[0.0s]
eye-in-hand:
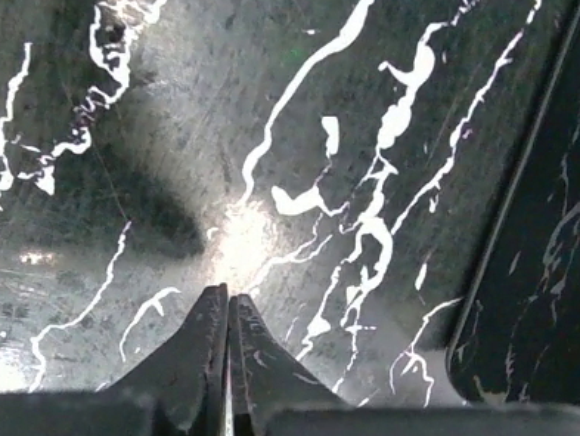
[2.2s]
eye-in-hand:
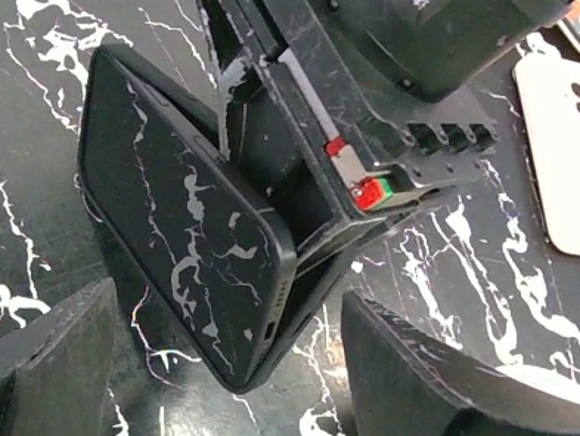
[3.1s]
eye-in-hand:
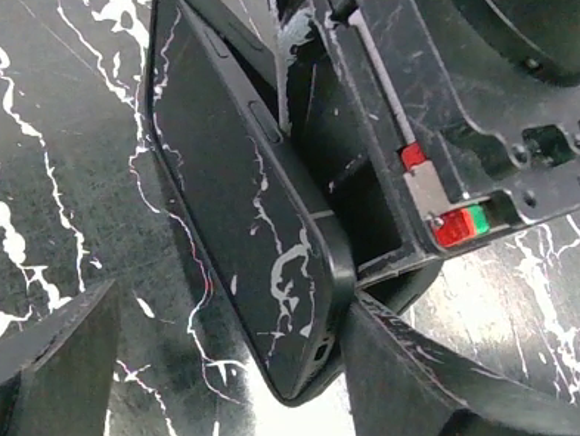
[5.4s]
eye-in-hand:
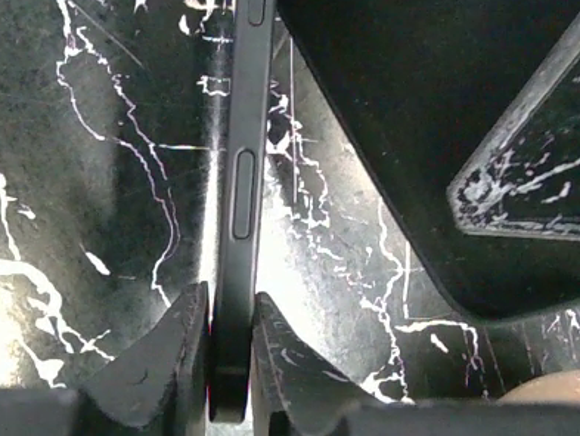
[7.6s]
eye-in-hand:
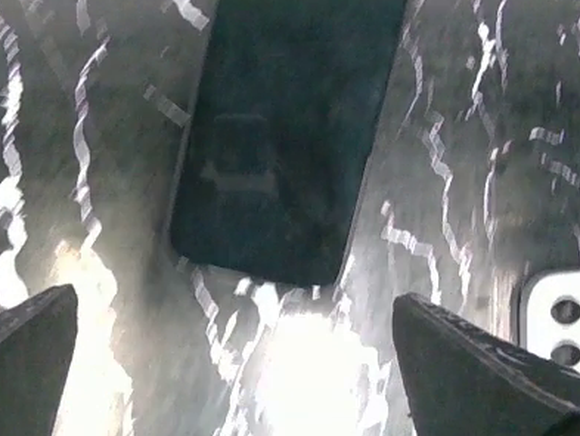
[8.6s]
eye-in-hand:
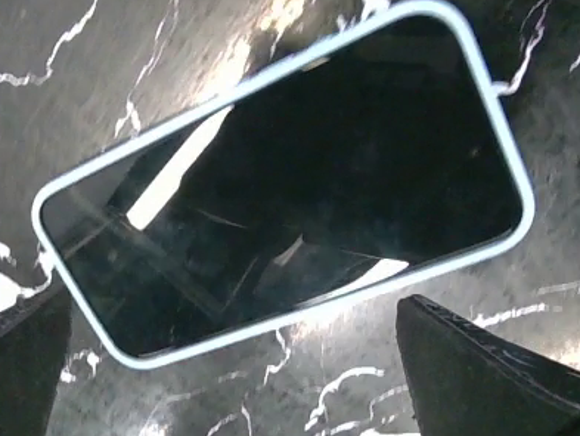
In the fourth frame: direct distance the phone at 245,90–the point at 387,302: 138 millimeters
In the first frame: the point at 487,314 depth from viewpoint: 204 millimeters
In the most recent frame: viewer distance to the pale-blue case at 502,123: 158 millimeters
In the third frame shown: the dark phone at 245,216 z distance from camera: 164 millimeters
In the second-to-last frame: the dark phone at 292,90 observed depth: 221 millimeters
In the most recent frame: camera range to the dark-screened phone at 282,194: 176 millimeters
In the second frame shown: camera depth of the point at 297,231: 170 millimeters
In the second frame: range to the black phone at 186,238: 198 millimeters
